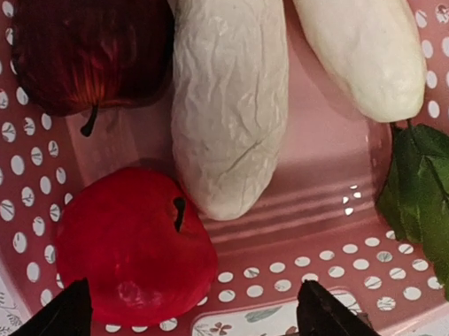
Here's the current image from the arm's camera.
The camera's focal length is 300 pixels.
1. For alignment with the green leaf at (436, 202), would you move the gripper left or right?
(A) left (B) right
(B) right
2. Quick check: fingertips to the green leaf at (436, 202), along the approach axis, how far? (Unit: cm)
2.2 cm
